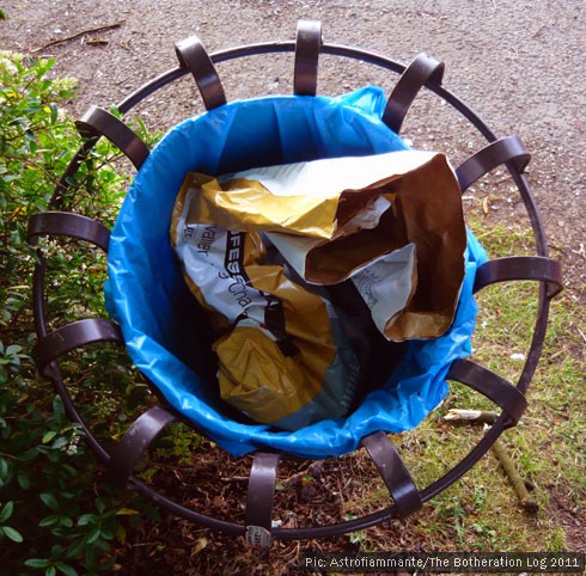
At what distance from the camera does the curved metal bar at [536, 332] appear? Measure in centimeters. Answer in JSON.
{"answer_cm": 115.3}
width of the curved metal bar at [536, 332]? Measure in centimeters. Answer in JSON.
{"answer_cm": 62.7}
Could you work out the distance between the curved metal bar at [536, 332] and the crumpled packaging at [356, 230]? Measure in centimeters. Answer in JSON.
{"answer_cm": 27.4}
